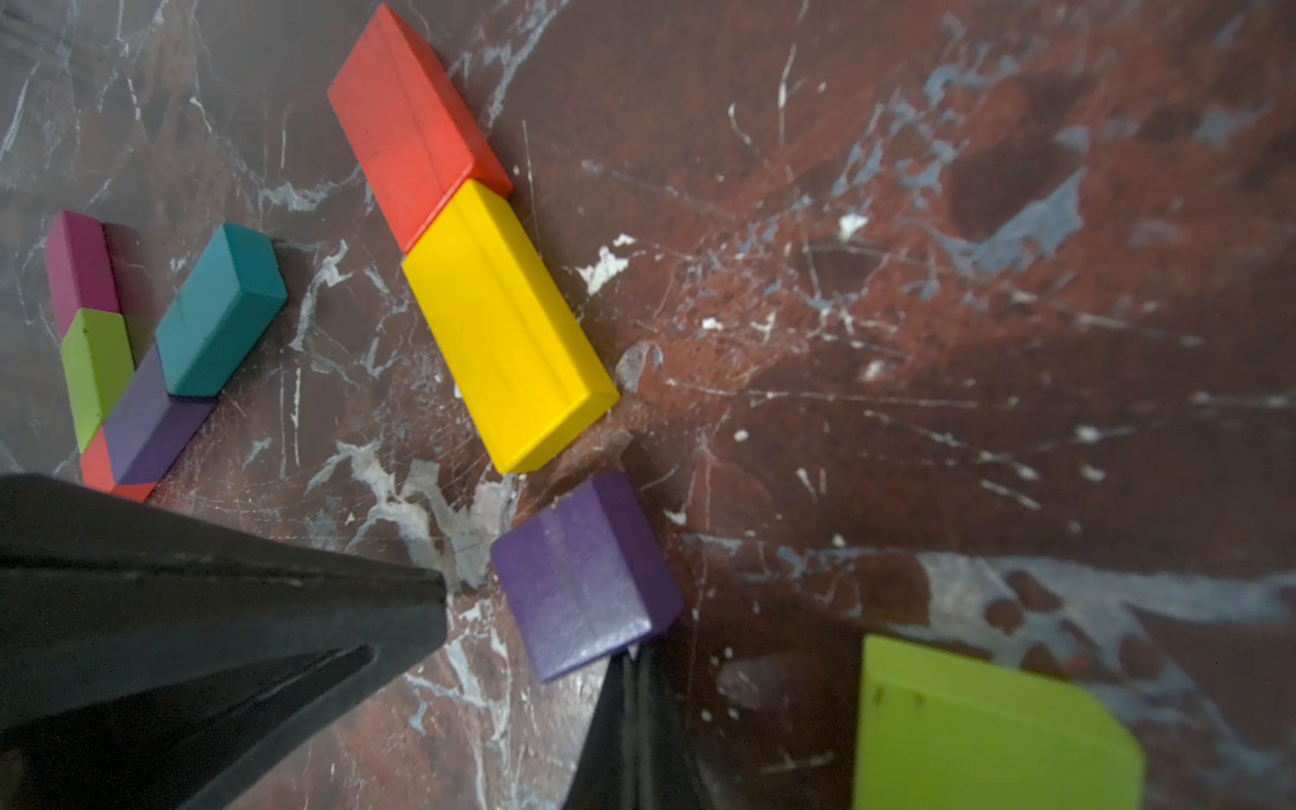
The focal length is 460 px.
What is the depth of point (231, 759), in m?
0.089
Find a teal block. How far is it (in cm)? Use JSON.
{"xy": [231, 296], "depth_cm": 15.2}
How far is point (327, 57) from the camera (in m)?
0.157
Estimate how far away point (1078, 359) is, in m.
0.069
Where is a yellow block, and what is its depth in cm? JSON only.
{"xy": [537, 389], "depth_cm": 9.5}
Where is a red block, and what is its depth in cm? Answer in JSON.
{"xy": [412, 130], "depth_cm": 11.4}
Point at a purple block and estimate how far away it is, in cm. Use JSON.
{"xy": [591, 592], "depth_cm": 8.7}
